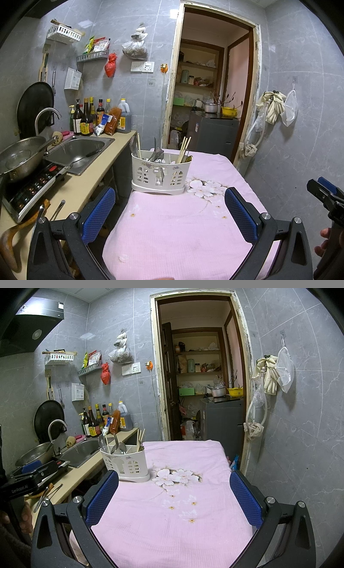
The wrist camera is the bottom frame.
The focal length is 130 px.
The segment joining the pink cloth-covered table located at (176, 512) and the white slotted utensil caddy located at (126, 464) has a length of 24.2 cm.
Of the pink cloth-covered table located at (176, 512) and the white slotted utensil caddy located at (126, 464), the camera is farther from the white slotted utensil caddy.
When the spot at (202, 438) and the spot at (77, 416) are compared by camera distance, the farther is the spot at (202, 438).
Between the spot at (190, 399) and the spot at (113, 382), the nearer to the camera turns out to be the spot at (113, 382).
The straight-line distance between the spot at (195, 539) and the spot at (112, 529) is 21.9 cm.
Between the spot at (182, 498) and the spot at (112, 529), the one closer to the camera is the spot at (112, 529).
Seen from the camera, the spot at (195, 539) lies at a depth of 23.6 cm.
